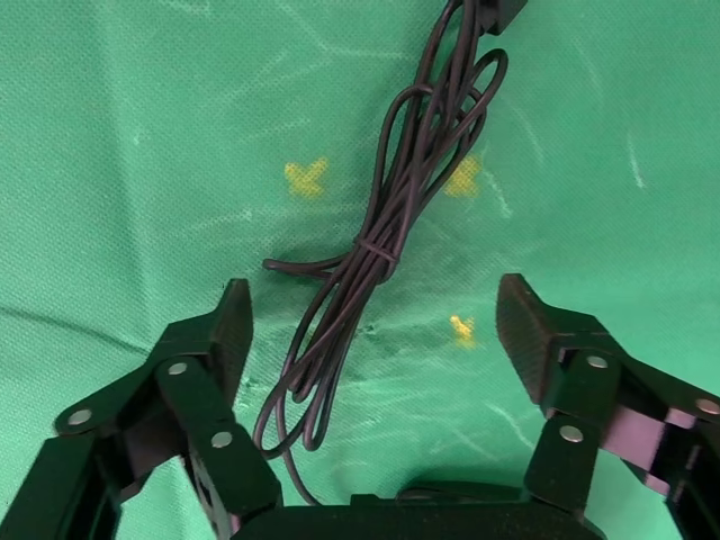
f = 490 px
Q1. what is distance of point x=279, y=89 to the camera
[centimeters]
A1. Estimated at 15.3 centimeters.

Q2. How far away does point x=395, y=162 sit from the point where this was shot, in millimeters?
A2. Roughly 160 millimeters from the viewpoint.

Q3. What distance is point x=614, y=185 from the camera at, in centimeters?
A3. Around 19.2 centimeters.

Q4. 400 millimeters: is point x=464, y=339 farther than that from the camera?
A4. no

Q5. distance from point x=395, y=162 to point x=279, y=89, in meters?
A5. Around 0.043 meters.

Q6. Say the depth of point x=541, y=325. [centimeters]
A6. Roughly 12.6 centimeters.

